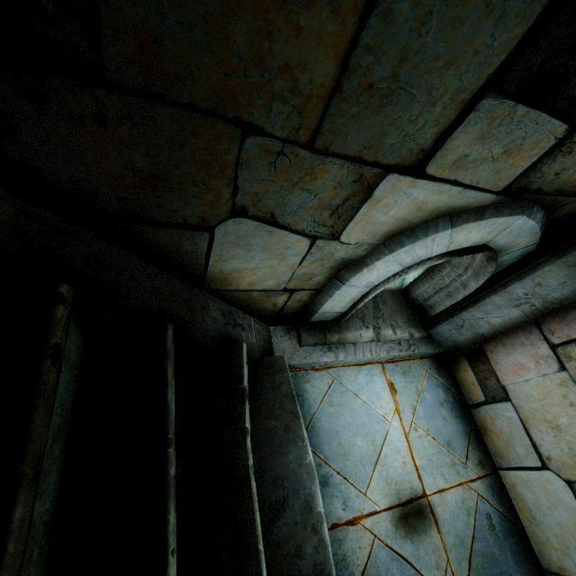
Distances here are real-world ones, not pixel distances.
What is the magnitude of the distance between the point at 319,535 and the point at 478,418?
5.44 feet

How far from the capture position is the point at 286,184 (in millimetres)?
1014

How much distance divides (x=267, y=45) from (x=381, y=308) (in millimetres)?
2004

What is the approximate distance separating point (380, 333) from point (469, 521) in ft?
4.30

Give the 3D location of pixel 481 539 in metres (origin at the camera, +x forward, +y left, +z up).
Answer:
(1.85, -1.24, -1.61)

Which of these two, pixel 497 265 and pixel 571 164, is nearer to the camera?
pixel 571 164

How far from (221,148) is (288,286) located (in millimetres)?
921

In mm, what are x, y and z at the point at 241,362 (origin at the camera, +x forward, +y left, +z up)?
(1398, 225, -361)

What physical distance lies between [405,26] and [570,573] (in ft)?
9.72

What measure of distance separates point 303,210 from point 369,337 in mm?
1340

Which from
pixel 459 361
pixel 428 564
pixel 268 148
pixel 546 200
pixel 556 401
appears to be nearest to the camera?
pixel 268 148

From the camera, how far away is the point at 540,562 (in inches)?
74.6

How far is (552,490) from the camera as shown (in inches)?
72.6

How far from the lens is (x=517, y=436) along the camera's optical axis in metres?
2.03

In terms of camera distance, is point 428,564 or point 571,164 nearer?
point 571,164

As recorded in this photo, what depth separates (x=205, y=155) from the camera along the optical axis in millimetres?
865

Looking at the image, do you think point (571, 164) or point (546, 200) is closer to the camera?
point (571, 164)

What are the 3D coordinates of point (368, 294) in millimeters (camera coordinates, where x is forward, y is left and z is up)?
(1793, -501, -42)

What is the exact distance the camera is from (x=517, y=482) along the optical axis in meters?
2.03

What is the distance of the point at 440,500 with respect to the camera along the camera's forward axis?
74.4 inches

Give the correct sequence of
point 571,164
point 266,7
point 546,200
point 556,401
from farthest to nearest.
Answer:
point 556,401 > point 546,200 > point 571,164 > point 266,7

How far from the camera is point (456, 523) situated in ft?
6.07

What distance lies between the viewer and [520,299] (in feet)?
6.00
